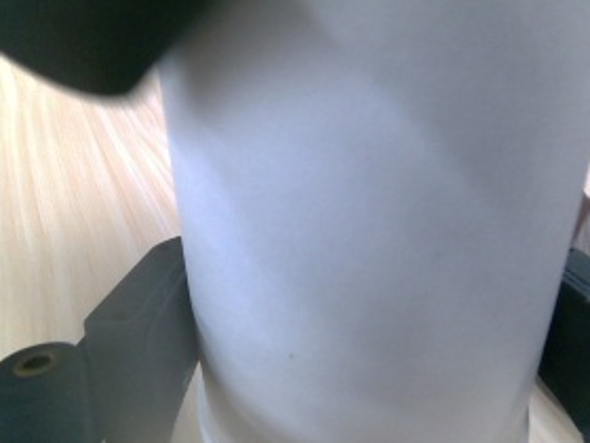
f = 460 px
Using depth, how far is the spot at pixel 57,241 from the spot at pixel 306,338, in mm?

Approximately 237 mm.

Judge whether the spot at pixel 506,296 lies more than 30 mm away from the camera. (Y/N)

Y.

What's the depth to the spot at pixel 567,342, in mm?

Approximately 71 mm.

